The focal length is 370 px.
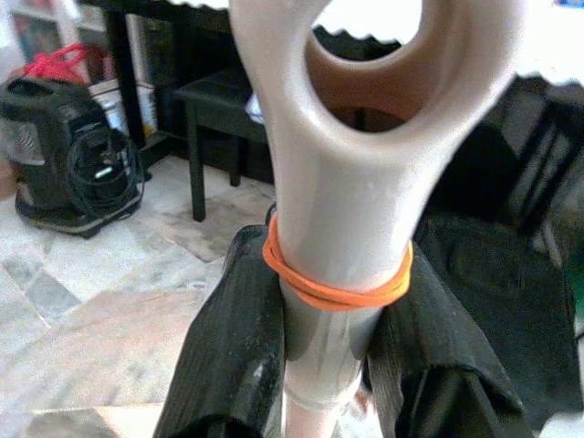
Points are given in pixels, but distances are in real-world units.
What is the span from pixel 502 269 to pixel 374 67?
3.187 ft

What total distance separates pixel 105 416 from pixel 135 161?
0.706m

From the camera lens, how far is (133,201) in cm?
117.4

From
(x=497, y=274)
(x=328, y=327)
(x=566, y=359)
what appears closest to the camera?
(x=328, y=327)

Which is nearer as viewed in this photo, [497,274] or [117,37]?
[497,274]

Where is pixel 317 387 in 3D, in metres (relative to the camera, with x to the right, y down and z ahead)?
(0.005, 0.040, 0.089)

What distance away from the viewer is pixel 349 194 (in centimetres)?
5.8

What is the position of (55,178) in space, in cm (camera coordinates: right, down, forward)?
(-66.5, -11.4, 102.7)

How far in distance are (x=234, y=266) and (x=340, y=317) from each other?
0.076 feet

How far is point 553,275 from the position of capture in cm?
89.7

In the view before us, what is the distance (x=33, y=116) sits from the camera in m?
0.955

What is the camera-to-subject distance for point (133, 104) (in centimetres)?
123.9

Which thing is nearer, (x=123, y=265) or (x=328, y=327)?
(x=328, y=327)

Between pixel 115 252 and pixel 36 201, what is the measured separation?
273 millimetres

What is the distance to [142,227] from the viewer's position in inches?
46.47

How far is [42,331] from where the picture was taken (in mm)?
882

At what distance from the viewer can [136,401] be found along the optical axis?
2.566 ft
